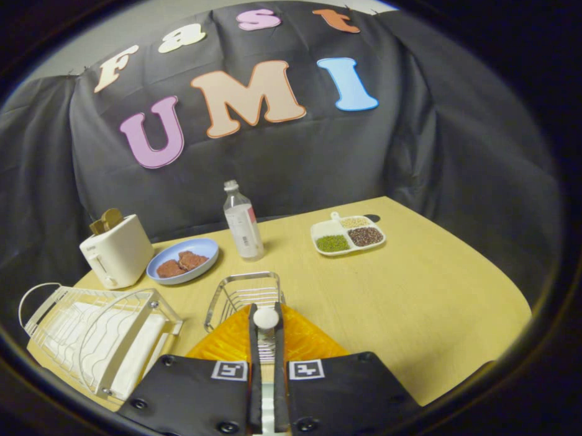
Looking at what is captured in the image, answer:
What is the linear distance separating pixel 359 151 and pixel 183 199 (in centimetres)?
71.0

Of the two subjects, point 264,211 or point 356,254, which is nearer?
point 356,254

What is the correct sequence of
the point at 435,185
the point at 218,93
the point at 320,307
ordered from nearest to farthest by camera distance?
the point at 320,307, the point at 218,93, the point at 435,185

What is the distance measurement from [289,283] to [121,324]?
1.177ft

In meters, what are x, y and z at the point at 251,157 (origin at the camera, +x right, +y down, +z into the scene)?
(-0.136, -0.251, 0.697)

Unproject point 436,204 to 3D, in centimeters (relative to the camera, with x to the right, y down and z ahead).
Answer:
(68.4, -8.2, 76.7)

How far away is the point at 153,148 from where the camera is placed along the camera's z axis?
2.077 ft

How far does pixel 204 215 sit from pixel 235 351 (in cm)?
76.1

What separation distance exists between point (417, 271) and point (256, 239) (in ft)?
1.093

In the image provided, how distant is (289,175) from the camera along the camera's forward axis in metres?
0.729

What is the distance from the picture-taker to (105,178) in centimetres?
63.2

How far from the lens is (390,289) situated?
0.271 m

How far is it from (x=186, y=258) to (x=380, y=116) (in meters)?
0.867

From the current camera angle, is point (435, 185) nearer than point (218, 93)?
No

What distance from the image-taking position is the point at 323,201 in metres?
0.770

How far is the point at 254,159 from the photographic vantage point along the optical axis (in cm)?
69.9

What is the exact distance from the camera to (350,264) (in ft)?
1.172

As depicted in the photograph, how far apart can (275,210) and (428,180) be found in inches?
26.77

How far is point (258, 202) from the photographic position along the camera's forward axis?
2.488 feet

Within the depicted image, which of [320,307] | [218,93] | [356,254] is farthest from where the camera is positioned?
[218,93]

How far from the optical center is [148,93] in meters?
0.533

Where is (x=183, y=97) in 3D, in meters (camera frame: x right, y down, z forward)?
(-0.394, -0.555, 0.574)
